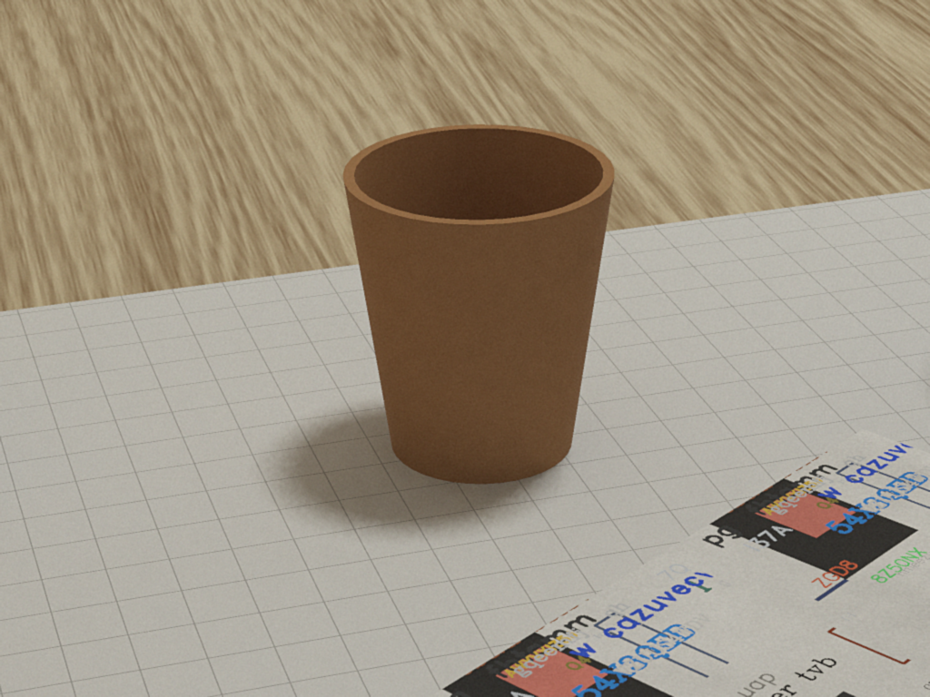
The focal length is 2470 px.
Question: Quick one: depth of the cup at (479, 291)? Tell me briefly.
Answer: Looks like 637 millimetres.

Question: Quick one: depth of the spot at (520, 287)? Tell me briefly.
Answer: Looks like 638 millimetres.

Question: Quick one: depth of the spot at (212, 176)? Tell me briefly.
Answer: Looks like 880 millimetres.

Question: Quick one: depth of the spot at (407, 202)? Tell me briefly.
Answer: Looks like 688 millimetres.

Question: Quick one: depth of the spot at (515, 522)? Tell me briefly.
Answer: Looks like 652 millimetres.

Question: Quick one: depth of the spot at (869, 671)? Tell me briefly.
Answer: Looks like 480 millimetres.

